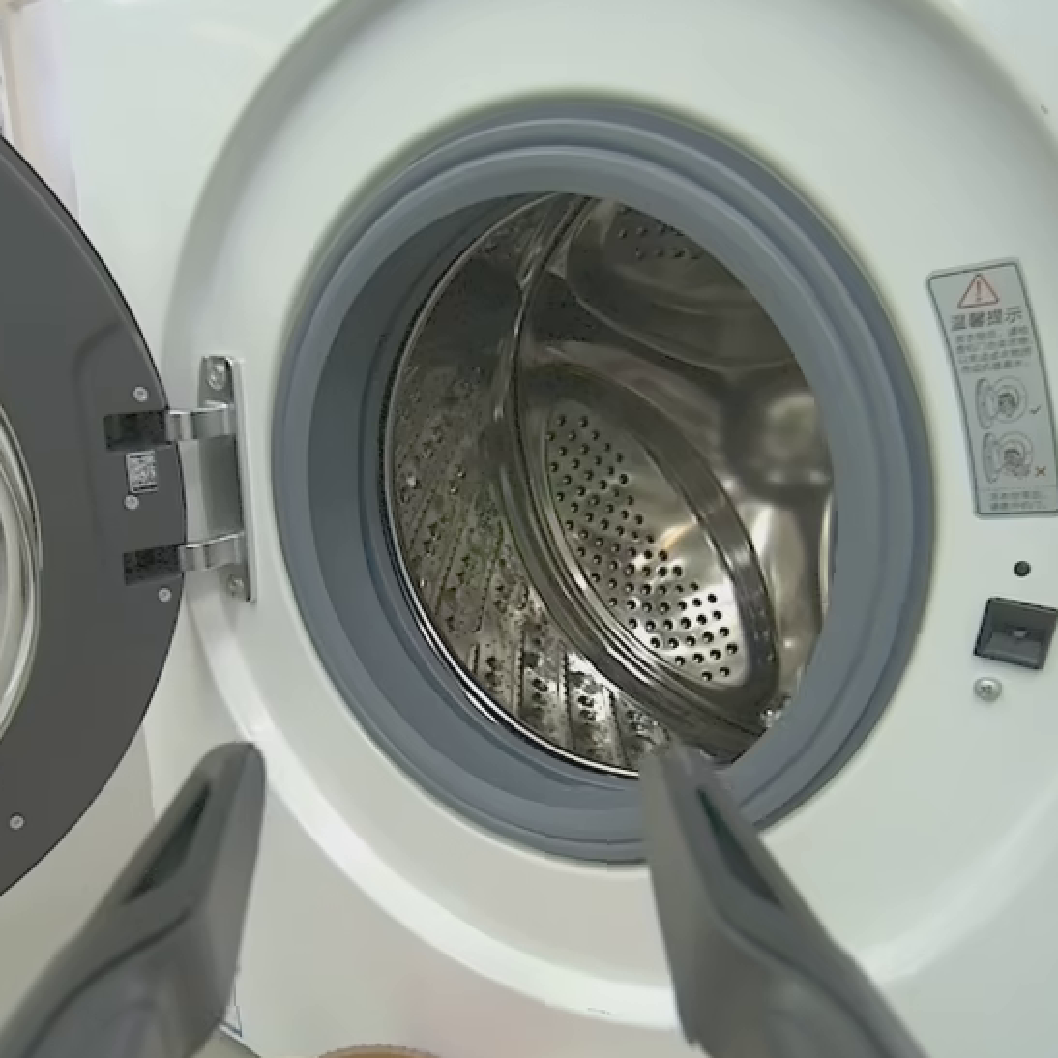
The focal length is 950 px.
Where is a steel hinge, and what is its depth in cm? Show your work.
Pixel: (211, 422)
Edge pixels: (200, 363), (215, 573)
Span in the image = sqrt((215 - 200)^2 + (573 - 363)^2) = 211 px
Actual span ≈ 11.7 cm
Distance from the camera = focal length * actual span / span in the image = 950 * 11.7 / 211 = 52.7 cm
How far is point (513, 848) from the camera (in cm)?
49.5
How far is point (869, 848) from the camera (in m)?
0.37
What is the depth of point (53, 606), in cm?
47.8
